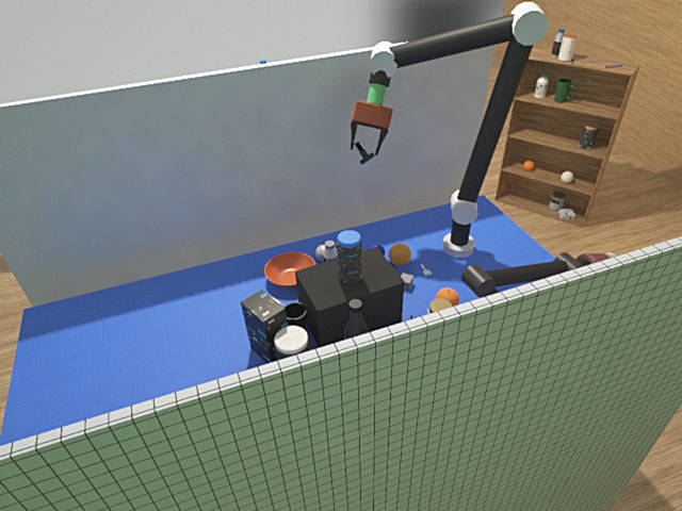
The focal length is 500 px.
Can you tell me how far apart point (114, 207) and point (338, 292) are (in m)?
0.77

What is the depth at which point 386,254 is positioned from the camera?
167.6 cm

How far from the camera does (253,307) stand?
1250 millimetres

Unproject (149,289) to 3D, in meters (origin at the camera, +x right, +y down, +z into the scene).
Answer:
(-0.609, 0.107, 1.585)

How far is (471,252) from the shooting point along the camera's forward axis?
5.418ft

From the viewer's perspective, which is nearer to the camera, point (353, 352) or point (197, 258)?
point (353, 352)

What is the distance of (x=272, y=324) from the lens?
1.24 metres

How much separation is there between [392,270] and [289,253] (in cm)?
41.2

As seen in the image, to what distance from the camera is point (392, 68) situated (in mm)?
1424

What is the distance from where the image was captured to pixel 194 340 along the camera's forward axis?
1410 mm

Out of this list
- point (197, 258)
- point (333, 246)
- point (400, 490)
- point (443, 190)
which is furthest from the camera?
point (443, 190)

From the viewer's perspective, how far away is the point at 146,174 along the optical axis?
151.5 centimetres

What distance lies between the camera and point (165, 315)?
1490 mm

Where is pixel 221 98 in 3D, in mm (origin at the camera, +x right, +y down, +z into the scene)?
(-352, -461, 1461)

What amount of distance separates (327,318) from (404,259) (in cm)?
40.9

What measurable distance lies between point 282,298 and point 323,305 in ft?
0.94

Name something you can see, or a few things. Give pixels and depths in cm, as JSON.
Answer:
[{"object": "jar", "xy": [350, 257], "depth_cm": 126.8}, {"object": "box", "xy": [263, 324], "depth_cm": 121.3}, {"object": "bowl", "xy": [286, 268], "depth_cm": 162.8}]

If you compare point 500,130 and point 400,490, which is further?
point 500,130
